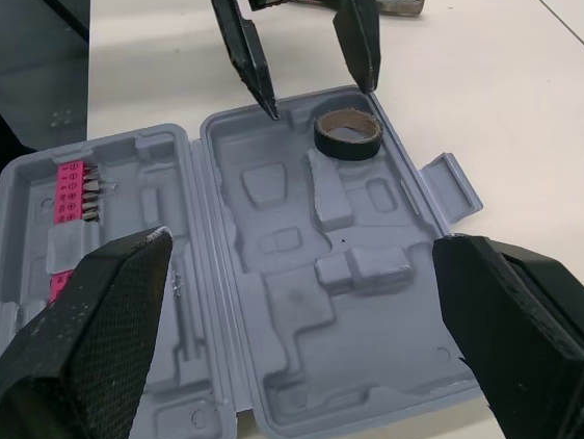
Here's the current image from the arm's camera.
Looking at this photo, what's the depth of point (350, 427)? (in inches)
7in

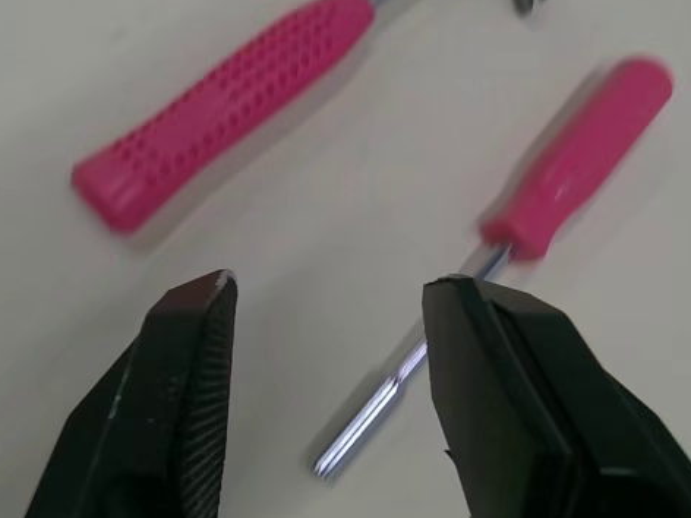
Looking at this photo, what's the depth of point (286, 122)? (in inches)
7in

